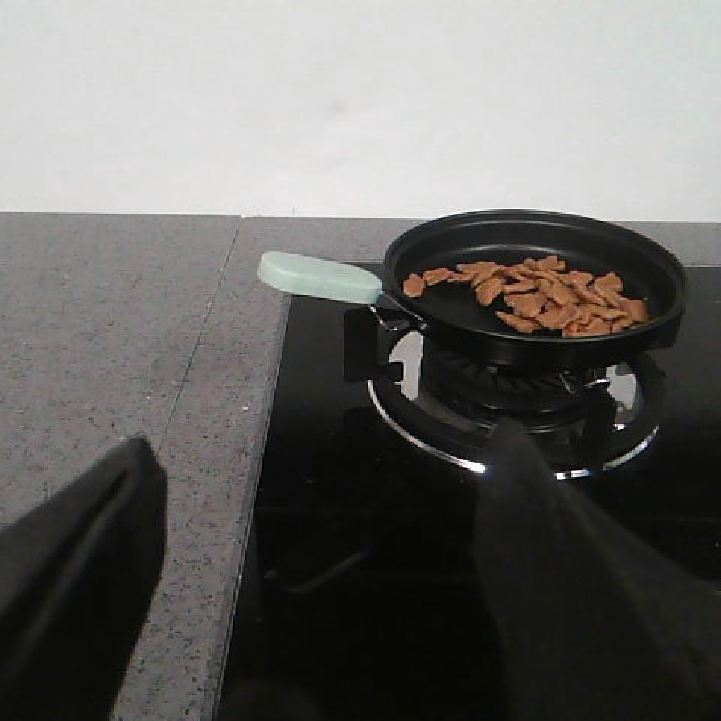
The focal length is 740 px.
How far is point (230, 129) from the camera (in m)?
0.661
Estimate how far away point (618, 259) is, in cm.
45.0
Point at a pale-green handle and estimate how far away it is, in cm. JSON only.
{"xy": [291, 273], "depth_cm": 35.0}
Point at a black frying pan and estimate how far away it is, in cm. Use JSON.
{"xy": [661, 288], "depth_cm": 41.1}
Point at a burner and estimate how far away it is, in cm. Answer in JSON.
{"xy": [589, 420], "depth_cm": 37.7}
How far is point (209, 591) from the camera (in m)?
0.340
